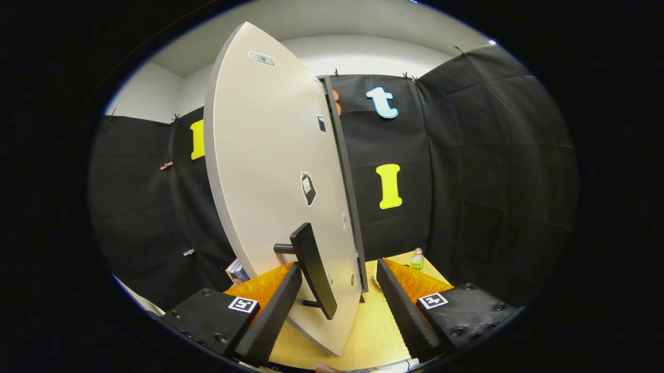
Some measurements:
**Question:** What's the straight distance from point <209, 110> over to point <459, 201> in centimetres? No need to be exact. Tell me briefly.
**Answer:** Straight line: 109 centimeters.

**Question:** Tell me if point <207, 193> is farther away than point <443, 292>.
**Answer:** Yes.

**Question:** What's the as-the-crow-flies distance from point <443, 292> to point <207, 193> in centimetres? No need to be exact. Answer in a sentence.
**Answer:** My estimate is 107 centimeters.

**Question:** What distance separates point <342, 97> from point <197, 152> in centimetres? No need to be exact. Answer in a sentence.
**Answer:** The distance is about 94 centimeters.

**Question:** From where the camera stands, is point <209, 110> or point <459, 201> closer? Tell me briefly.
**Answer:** Point <209, 110>, by the look of it.

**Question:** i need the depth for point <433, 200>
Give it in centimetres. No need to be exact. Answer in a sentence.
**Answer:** Its depth is about 96 centimeters.

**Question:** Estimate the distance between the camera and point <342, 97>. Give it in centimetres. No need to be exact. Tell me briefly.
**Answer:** About 84 centimeters from the camera.

